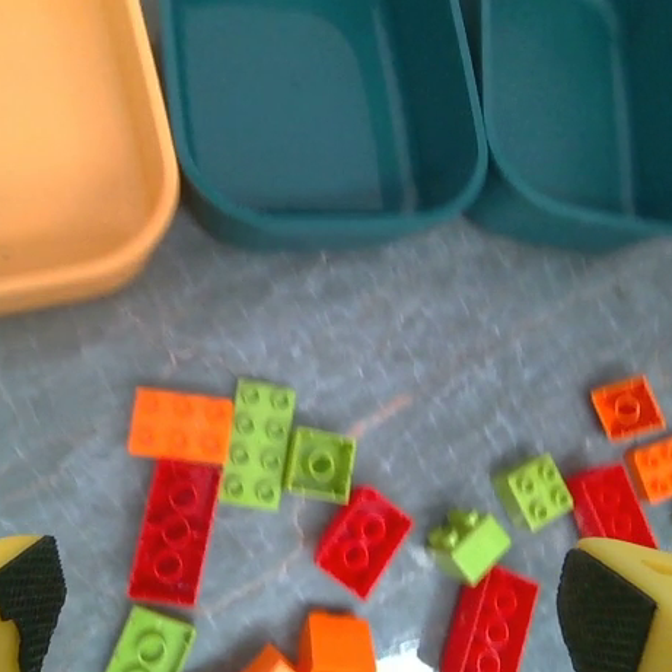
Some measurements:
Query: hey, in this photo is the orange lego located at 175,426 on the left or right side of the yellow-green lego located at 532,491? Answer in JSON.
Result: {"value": "left"}
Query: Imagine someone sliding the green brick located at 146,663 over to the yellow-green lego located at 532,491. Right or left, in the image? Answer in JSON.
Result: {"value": "right"}
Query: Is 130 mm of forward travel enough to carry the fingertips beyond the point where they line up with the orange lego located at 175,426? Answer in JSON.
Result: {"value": false}
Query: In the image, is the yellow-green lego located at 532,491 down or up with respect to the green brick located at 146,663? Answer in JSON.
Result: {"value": "up"}
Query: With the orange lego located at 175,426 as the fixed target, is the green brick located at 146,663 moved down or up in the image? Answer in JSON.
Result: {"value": "up"}
